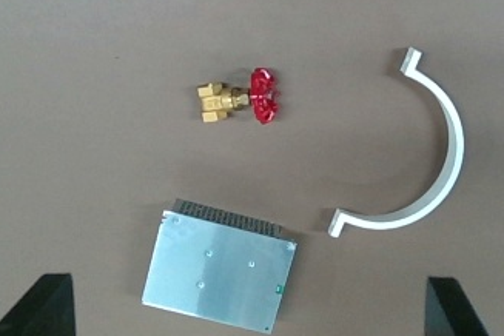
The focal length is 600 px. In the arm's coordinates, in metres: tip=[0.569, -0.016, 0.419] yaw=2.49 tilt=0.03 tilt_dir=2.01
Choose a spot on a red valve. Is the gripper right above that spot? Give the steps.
Red valve: at (262, 93)
Going straight down, the gripper lands at: (263, 109)
Offset right in the image ≈ 0.000 m
Offset up in the image ≈ 0.015 m
Image right, in the arm's axes = (cos(yaw), sin(yaw)) = (cos(2.49), sin(2.49)) = (-0.795, 0.606)
Image up, in the arm's axes = (-sin(yaw), cos(yaw)) = (-0.606, -0.795)
Move = offset right × image right + offset up × image up = 0.000 × (-0.795, 0.606) + 0.015 × (-0.606, -0.795) = (-0.009, -0.012) m
New position = tip + move = (0.569, -0.016) + (-0.009, -0.012) = (0.560, -0.028) m
Distance to move = √((-0.009)² + (-0.012)²) = 0.015 m
Lined up (within 0.02 m)? 0.015 < 0.02, so yes
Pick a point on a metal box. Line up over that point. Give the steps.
Metal box: at (222, 262)
Going straight down, the gripper lands at: (263, 109)
Offset right in the image ≈ -0.042 m
Offset up in the image ≈ -0.149 m
Image right, in the arm's axes = (cos(yaw), sin(yaw)) = (cos(2.49), sin(2.49)) = (-0.795, 0.606)
Image up, in the arm's axes = (-sin(yaw), cos(yaw)) = (-0.606, -0.795)
Move = offset right × image right + offset up × image up = -0.042 × (-0.795, 0.606) + (-0.149) × (-0.606, -0.795) = (0.124, 0.093) m
New position = tip + move = (0.569, -0.016) + (0.124, 0.093) = (0.693, 0.077) m
Distance to move = √(0.124² + 0.093²) = 0.155 m
Lined up before moving (within 0.02 m)? 0.155 ≥ 0.02, so no
